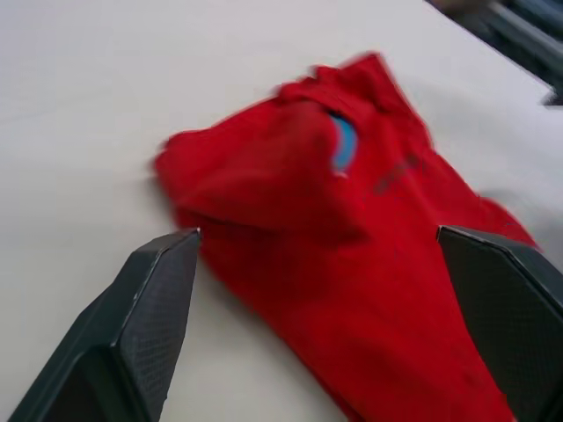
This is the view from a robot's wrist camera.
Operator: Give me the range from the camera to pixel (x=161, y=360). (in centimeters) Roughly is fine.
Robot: Around 7 cm.
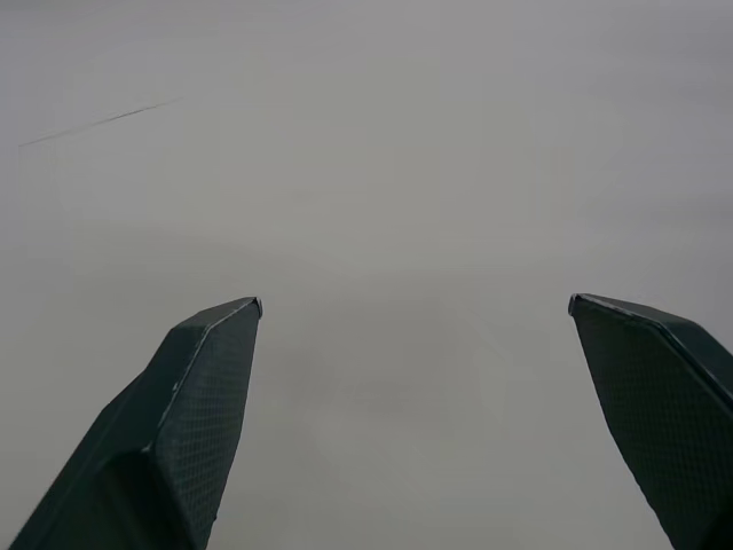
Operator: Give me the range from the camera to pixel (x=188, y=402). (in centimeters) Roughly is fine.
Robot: Around 6 cm.
